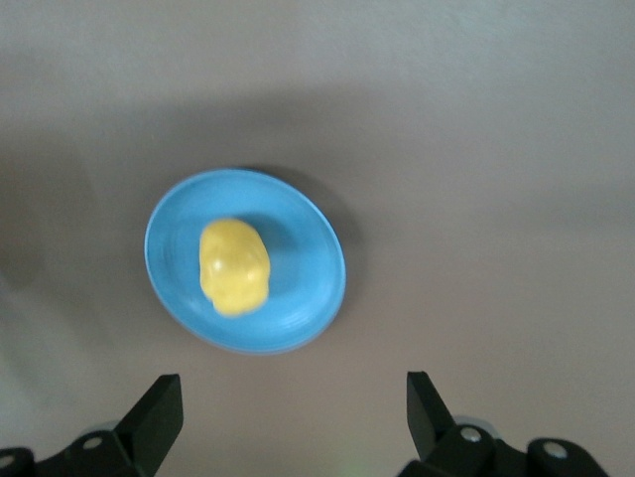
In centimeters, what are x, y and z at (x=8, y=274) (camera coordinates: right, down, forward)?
(-37.2, 4.1, 45.5)

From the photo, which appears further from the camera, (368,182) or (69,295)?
(69,295)

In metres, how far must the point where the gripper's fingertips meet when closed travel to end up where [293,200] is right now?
0.219

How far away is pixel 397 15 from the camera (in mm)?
298

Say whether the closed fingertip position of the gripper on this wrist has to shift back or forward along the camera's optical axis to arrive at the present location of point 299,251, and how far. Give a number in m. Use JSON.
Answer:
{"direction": "forward", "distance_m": 0.219}

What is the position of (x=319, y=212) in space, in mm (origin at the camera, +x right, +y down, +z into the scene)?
(0, -26, 360)

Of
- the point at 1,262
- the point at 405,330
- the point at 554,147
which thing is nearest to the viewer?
the point at 554,147

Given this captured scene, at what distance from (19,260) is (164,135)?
0.828ft

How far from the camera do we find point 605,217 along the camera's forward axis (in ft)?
1.112

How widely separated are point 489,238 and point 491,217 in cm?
2.2

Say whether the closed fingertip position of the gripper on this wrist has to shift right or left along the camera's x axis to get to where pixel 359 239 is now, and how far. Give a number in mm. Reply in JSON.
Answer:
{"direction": "right", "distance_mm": 50}

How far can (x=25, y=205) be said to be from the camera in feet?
1.351

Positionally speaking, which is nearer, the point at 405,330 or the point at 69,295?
the point at 405,330

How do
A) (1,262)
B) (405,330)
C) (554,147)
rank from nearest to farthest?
(554,147), (405,330), (1,262)

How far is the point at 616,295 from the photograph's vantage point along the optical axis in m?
0.367

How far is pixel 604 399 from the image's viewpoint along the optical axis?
0.418 meters

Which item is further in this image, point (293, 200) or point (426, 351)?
point (426, 351)

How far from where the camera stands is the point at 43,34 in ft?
1.107

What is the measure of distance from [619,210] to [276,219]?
0.309m

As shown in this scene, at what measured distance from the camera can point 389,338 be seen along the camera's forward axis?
0.421m

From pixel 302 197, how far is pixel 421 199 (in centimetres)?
11.0

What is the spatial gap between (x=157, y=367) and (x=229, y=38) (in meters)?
0.391

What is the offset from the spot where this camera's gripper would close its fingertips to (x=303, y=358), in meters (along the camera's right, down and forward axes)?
(-0.009, 0.078, 0.284)

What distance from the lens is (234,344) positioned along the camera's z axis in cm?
42.4

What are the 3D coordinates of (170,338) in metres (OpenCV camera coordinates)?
(-0.181, 0.119, 0.462)

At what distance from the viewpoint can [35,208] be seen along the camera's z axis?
412 mm

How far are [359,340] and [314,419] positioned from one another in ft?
0.464
